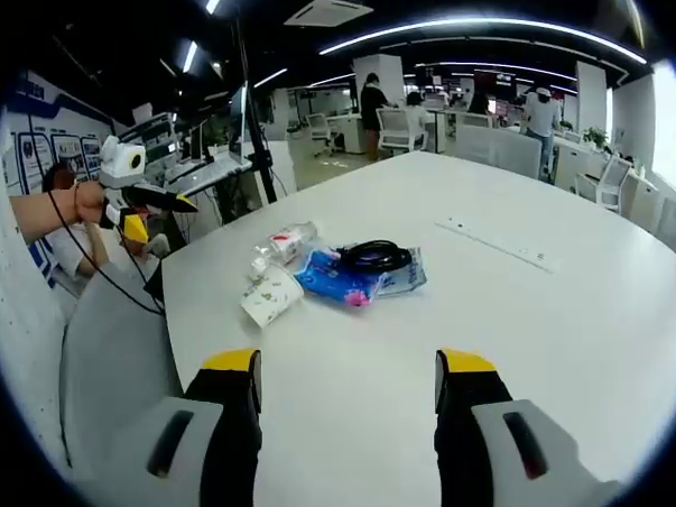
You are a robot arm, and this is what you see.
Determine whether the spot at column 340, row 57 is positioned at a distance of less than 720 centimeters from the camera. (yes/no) yes
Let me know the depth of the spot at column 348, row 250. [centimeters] approx. 41.0 centimeters
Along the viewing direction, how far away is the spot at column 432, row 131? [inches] approx. 120.5 inches
